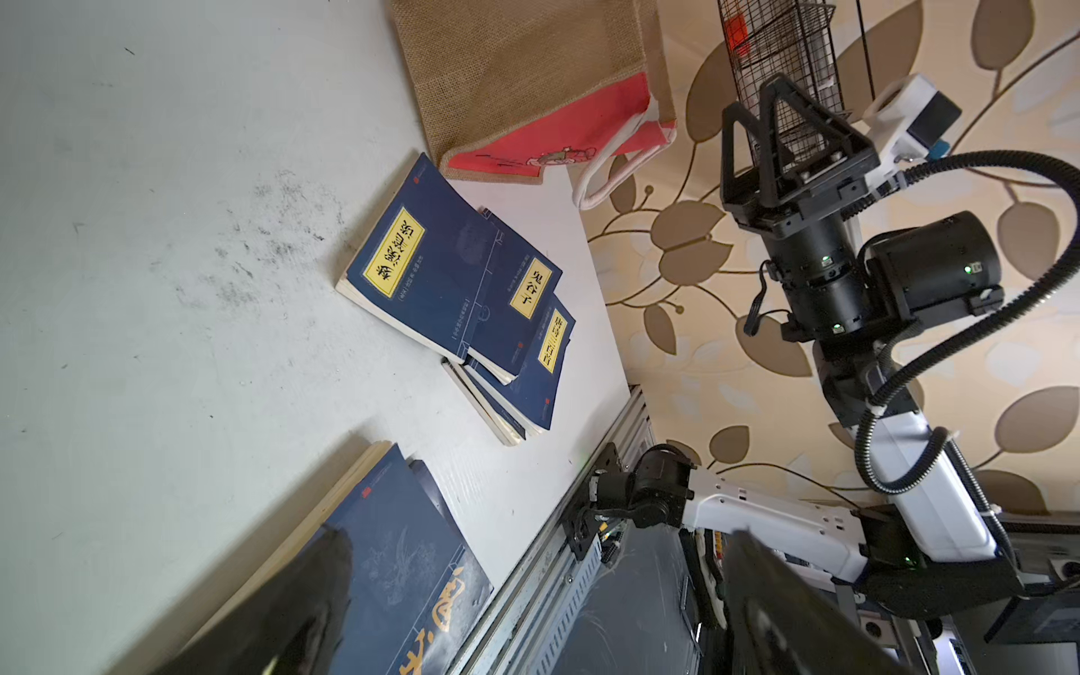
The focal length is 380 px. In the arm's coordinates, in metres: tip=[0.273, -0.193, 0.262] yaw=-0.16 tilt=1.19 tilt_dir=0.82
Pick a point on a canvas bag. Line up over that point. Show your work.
Canvas bag: at (541, 85)
Where the gripper would land: (208, 528)
Error right in the picture ≈ 0.110 m
Error up in the picture ≈ 0.358 m
Picture right, in the arm's axes = (cos(yaw), sin(yaw)) = (cos(-0.16), sin(-0.16)) = (0.987, -0.159)
Picture up, in the arm's axes = (-sin(yaw), cos(yaw)) = (0.159, 0.987)
Move = error right · picture right + error up · picture up = 0.110 · (0.987, -0.159) + 0.358 · (0.159, 0.987) = (0.165, 0.336) m
New position = tip + move = (0.273, -0.193) + (0.165, 0.336) = (0.438, 0.143) m
Length of the move = √(0.165² + 0.336²) = 0.374 m
Lined up before moving (within 0.02 m)? 0.374 ≥ 0.02, so no
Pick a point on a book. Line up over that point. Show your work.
Book: at (526, 275)
Where the gripper would land: (208, 528)
Error right in the picture ≈ 0.233 m
Error up in the picture ≈ 0.263 m
Picture right, in the arm's axes = (cos(yaw), sin(yaw)) = (cos(-0.16), sin(-0.16)) = (0.987, -0.159)
Picture up, in the arm's axes = (-sin(yaw), cos(yaw)) = (0.159, 0.987)
Move = error right · picture right + error up · picture up = 0.233 · (0.987, -0.159) + 0.263 · (0.159, 0.987) = (0.272, 0.223) m
New position = tip + move = (0.273, -0.193) + (0.272, 0.223) = (0.545, 0.030) m
Length of the move = √(0.272² + 0.223²) = 0.352 m
Lined up before moving (within 0.02 m)? 0.352 ≥ 0.02, so no
